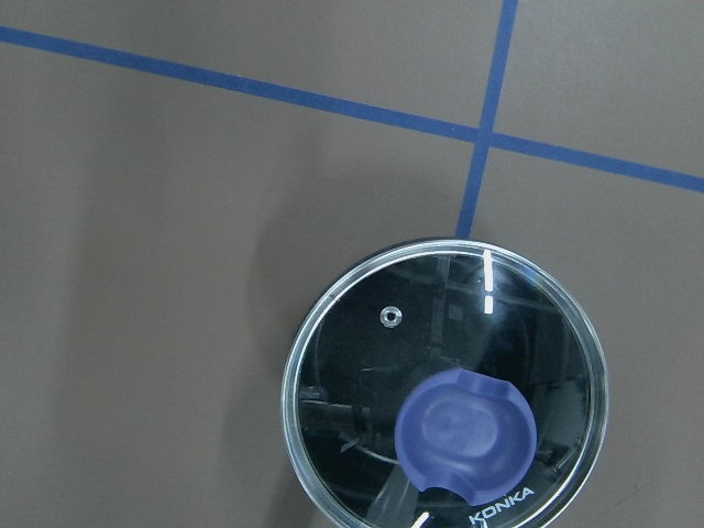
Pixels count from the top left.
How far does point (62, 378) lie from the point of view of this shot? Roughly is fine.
~0.36 m.
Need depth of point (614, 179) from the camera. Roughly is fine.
~0.36 m.
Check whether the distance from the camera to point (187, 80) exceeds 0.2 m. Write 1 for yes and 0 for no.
1
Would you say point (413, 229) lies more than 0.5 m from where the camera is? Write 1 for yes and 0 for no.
0
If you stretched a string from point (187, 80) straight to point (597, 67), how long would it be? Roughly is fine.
~0.28 m.
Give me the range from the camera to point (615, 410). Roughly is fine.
~0.37 m.
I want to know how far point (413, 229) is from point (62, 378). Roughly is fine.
~0.27 m.
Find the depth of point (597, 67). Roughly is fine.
~0.35 m.
